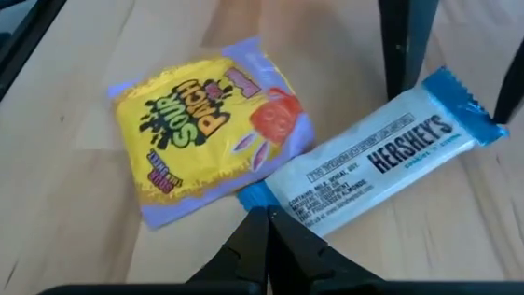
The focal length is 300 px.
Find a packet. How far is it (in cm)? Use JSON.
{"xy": [431, 125], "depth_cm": 10.8}
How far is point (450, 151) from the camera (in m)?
0.104
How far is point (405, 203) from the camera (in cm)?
11.1
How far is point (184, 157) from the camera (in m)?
0.115
